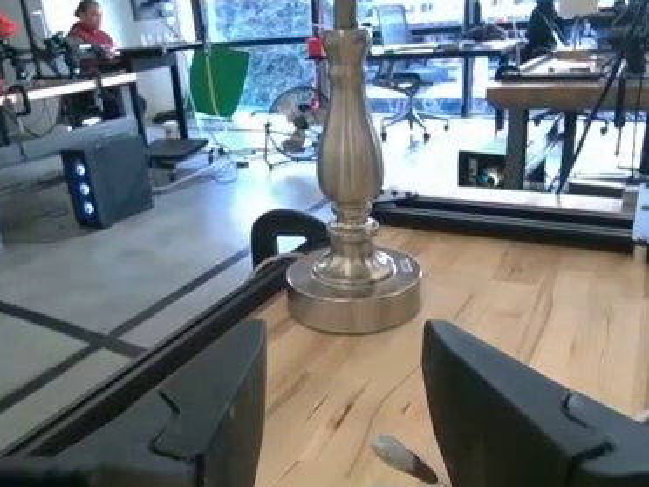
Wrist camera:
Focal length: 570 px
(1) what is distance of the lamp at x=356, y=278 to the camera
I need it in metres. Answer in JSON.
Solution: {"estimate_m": 0.495}
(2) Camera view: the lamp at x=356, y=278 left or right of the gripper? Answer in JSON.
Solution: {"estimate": "right"}
